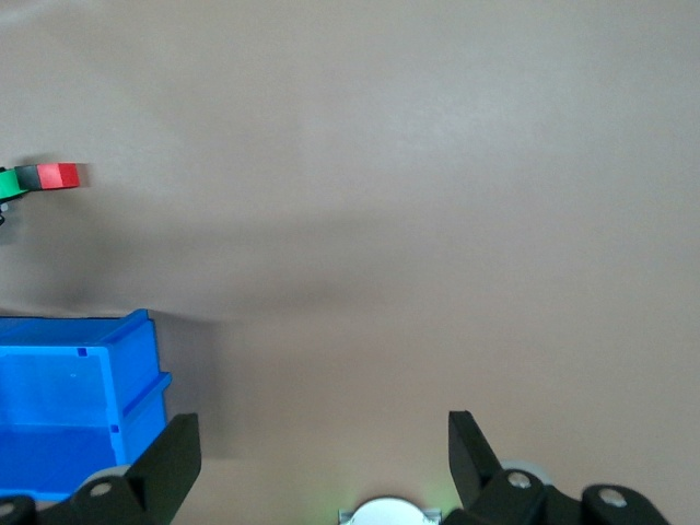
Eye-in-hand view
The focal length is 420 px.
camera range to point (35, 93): 25.4 in
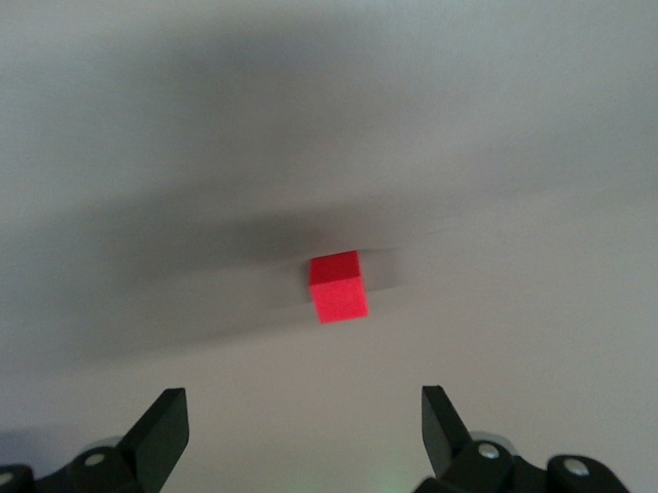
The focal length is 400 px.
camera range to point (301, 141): 9.8 in
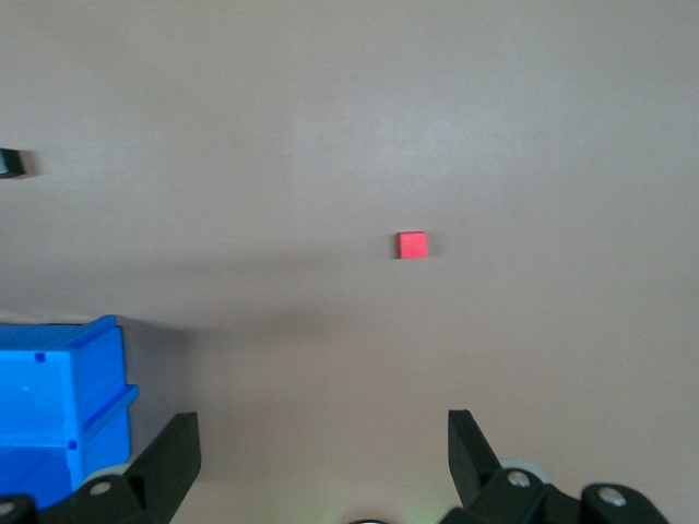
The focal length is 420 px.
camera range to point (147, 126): 24.0 in
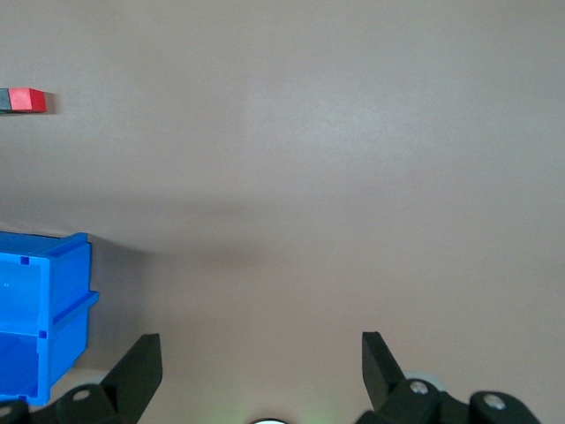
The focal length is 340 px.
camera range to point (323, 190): 25.1 in
